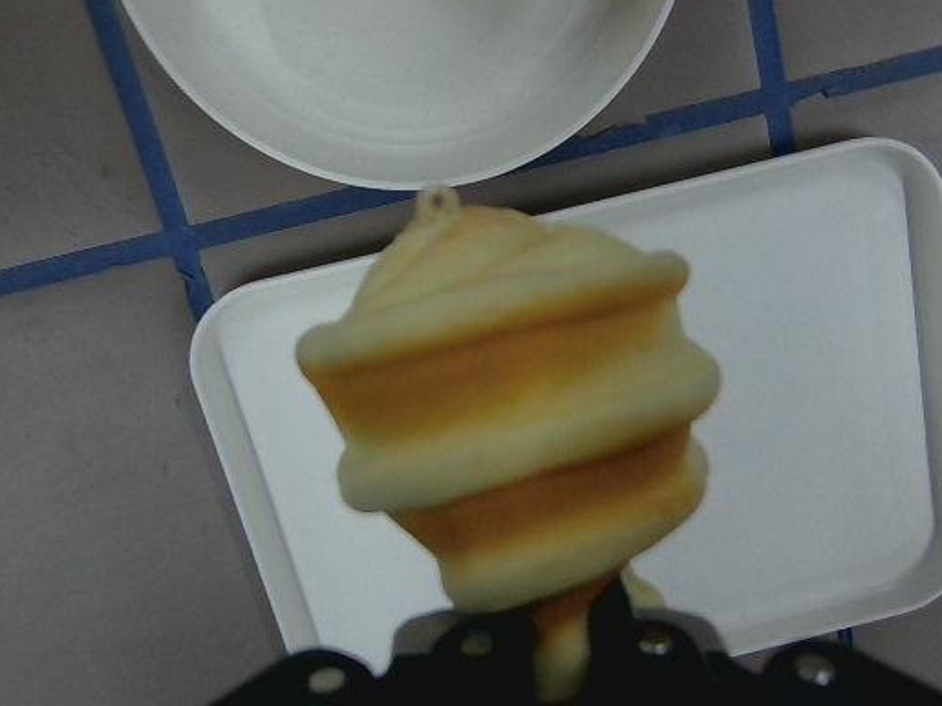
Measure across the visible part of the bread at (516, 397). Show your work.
Actual size ≈ 5.5 cm
Opposite edges: (368, 273), (672, 527)
Size in pixels = sqrt((672 - 368)^2 + (527 - 273)^2) = 396 px
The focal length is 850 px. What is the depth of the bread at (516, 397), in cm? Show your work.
Depth = focal length * actual size / size in pixels = 850 * 5.5 / 396 = 11.8 cm
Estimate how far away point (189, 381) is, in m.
0.35
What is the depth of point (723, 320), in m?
0.35
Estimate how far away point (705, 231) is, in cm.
34.4
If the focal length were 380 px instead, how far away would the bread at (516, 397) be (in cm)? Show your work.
Depth = focal length * actual size / size in pixels = 380 * 5.5 / 396 = 5.3 cm
